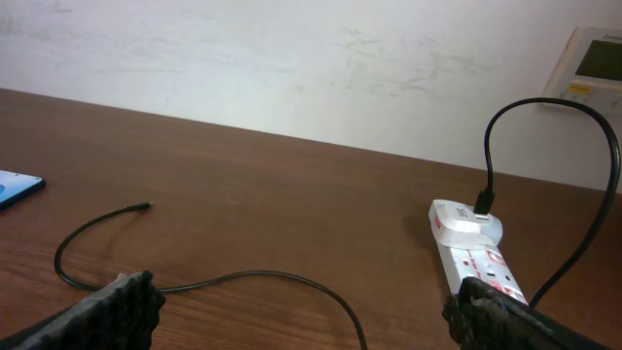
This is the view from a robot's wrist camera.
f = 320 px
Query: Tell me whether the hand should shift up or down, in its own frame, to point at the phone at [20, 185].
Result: Down.
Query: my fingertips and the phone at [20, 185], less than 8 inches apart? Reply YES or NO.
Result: NO.
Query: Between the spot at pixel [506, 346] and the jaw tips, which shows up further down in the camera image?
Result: The spot at pixel [506, 346].
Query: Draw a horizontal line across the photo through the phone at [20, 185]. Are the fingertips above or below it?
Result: Below.
